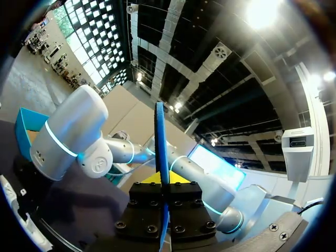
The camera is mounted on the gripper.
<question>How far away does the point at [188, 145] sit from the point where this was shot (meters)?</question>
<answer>~2.151 meters</answer>
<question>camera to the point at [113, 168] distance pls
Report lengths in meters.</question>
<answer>~1.623 meters</answer>
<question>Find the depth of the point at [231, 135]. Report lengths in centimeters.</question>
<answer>~725.4 centimeters</answer>
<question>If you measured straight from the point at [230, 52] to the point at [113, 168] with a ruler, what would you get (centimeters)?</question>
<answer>~543.0 centimeters</answer>
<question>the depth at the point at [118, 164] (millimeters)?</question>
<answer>~1528 millimeters</answer>
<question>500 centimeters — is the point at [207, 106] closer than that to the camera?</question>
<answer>nope</answer>
